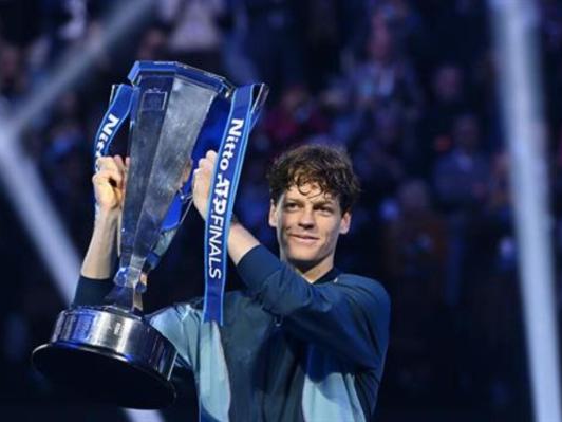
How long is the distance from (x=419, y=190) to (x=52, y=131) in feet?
8.50

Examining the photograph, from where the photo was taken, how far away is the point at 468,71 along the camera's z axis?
19.3 meters

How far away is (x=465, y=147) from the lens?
1776 centimetres

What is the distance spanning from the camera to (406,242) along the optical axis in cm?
1691

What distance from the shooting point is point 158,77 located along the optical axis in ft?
22.0

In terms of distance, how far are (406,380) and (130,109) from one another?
33.3ft

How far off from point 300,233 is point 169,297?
33.2ft

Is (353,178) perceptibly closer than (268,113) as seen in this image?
Yes

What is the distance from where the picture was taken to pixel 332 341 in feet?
21.3

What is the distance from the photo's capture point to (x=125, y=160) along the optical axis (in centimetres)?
705

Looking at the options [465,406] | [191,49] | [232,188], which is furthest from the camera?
[191,49]

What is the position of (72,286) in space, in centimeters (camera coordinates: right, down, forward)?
(-116, 42, 1738)

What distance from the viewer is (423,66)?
19.4 meters

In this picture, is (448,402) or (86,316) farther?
(448,402)

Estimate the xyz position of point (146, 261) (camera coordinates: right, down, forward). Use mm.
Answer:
(-282, 106, 6566)

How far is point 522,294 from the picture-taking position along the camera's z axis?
1643 cm

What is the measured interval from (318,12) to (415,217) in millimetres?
3828

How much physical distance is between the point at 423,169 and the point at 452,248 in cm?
91

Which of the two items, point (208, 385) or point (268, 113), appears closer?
point (208, 385)

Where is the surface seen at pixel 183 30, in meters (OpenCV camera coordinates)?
(-0.61, -1.14, 19.74)

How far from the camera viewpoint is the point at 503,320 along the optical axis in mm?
16489

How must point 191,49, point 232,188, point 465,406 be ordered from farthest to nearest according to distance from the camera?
point 191,49, point 465,406, point 232,188

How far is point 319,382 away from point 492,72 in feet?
40.2
